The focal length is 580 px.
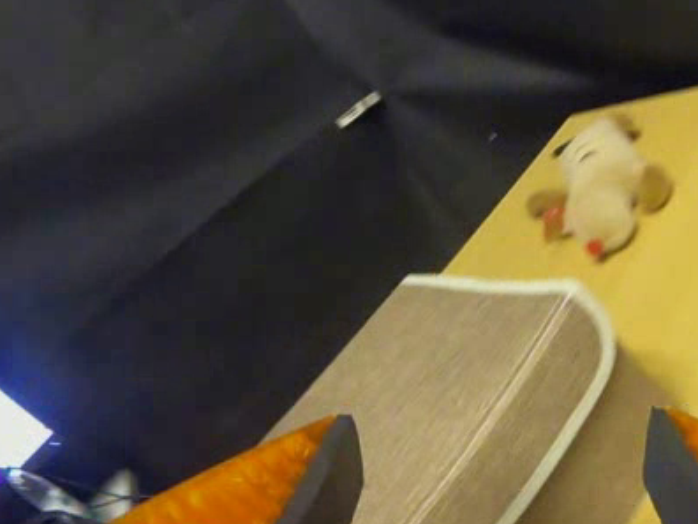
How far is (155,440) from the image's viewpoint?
1.128m

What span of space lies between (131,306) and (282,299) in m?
0.316

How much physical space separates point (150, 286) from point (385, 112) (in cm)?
64.4

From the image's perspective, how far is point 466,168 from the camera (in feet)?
3.900

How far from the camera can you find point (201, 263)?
3.765ft

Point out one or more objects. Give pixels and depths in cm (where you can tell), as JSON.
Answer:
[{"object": "beige fabric storage box", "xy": [466, 457]}, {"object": "small plush toy", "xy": [601, 186], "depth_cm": 60.3}]

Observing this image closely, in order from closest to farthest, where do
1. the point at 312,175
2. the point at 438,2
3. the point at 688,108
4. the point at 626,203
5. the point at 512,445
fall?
the point at 512,445 < the point at 626,203 < the point at 688,108 < the point at 438,2 < the point at 312,175

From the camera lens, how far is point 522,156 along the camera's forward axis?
3.758ft

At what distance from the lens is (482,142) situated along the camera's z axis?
3.839 feet

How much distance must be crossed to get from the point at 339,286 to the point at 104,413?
600mm

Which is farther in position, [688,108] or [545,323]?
[688,108]

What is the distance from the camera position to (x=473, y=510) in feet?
0.934

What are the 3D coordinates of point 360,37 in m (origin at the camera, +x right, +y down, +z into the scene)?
(0.005, -0.536, 1.141)

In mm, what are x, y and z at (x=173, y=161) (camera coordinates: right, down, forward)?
(-367, -219, 1135)

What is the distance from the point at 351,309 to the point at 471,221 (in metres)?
0.329

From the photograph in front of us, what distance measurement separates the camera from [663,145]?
66.8cm

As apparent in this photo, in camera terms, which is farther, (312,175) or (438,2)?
(312,175)

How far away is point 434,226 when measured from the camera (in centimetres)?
119.9
